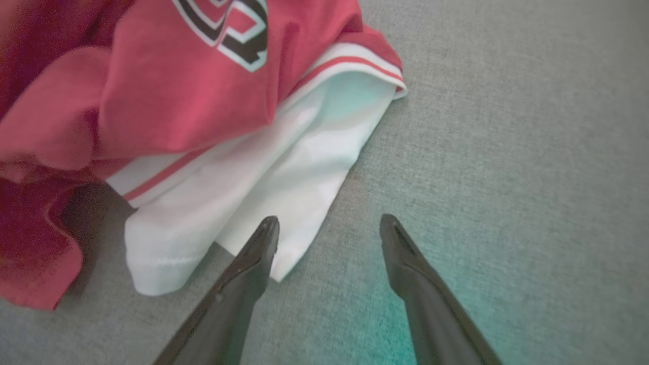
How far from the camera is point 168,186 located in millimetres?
114

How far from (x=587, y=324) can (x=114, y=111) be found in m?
0.200

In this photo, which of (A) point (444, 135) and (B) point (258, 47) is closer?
(B) point (258, 47)

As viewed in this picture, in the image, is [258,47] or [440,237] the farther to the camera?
[440,237]

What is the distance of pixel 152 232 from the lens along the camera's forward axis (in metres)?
0.106

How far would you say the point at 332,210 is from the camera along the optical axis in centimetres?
12.4

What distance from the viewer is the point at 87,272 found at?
0.418 feet

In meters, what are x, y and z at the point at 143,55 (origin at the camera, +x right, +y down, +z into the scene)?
(-0.060, -0.049, 0.081)

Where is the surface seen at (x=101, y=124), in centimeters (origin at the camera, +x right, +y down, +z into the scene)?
(-7.2, -2.5, 7.8)

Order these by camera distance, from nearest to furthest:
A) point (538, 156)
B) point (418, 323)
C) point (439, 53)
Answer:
point (418, 323) → point (538, 156) → point (439, 53)

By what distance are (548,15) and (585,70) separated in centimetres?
5.7

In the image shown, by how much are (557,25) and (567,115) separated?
0.286 feet

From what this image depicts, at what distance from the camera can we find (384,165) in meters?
0.130

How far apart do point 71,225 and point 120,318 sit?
6.2 centimetres

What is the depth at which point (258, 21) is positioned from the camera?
83mm

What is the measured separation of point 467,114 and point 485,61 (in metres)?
0.046

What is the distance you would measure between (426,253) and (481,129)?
0.076 metres

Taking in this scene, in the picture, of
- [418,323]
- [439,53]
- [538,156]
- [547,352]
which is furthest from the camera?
[439,53]

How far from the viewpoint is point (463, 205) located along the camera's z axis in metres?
0.120

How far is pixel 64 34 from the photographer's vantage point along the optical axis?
0.246ft

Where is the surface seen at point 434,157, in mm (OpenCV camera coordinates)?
(57, -24, 129)

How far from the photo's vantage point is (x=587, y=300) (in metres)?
0.104
